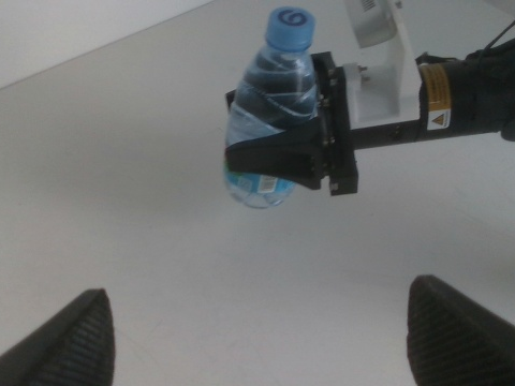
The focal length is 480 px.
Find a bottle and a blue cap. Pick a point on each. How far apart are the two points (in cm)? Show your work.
Bottle: pixel (275, 101), depth ≈ 33.2 cm
Blue cap: pixel (291, 20), depth ≈ 31.8 cm
Gap in the image plane ≈ 5.1 cm
Depth gap = 33.2 - 31.8 = 1.4 cm
Total distance = √(gap in the image plane² + depth gap²) = √(5.1² + 1.4²) = 5.3 cm
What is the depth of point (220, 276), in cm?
43.3
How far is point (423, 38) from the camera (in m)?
0.66
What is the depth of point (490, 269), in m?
0.44
